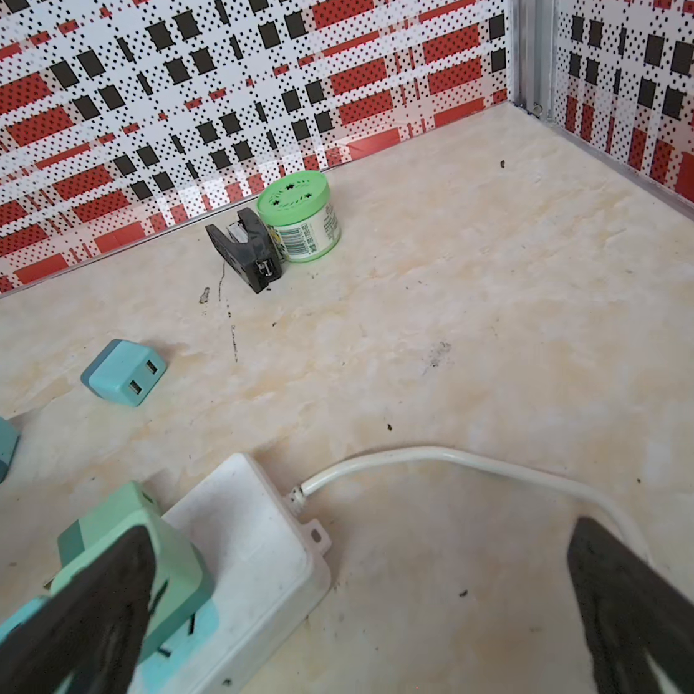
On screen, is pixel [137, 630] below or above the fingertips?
below

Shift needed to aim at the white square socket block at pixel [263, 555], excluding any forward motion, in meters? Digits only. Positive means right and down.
[-0.040, 0.090]

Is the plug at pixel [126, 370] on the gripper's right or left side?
left

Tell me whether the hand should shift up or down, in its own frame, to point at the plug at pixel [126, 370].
down

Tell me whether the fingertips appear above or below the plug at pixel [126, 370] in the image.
below

